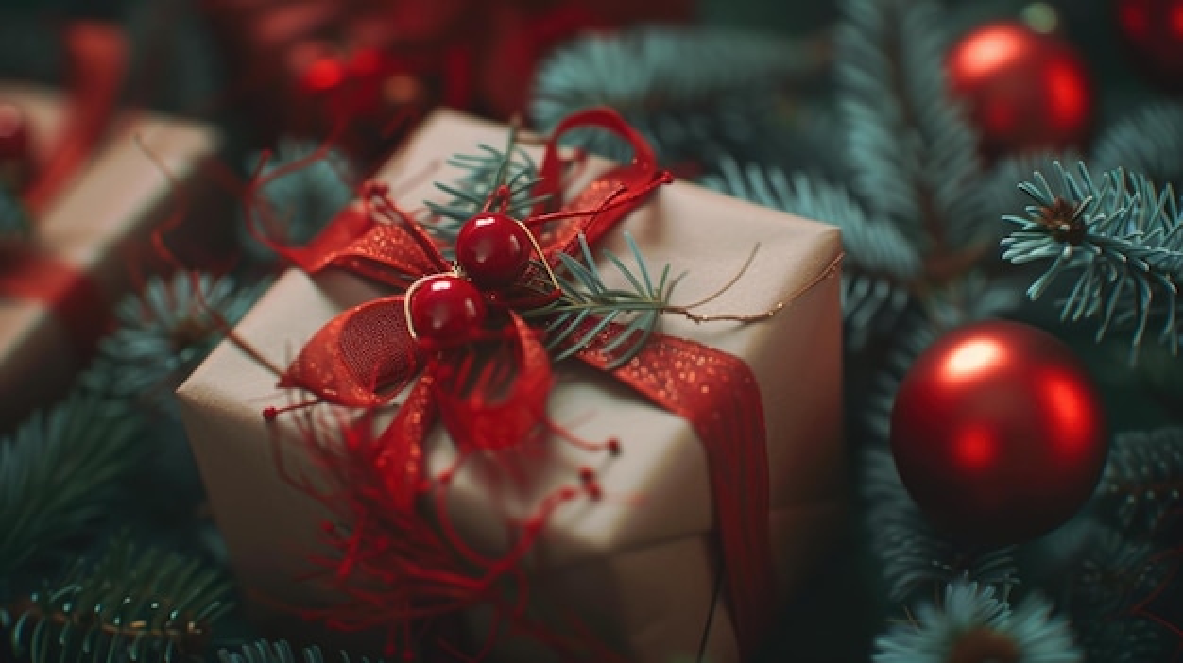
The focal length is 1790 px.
Tell me the distance from the viewpoint to the spot at 435,240. Answer in mm. Roughly is fine. Answer in JSON.
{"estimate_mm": 472}
Next, the distance between the red christmas ornament @ 998,433 and the red berry @ 492,250. Answer in mm. Roughly is fine. Answer in JSON.
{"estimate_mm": 132}
Say the depth of the pair of red berry @ 467,286. Answer in mm. Roughly is fine. Answer in JSON.
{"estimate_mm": 432}
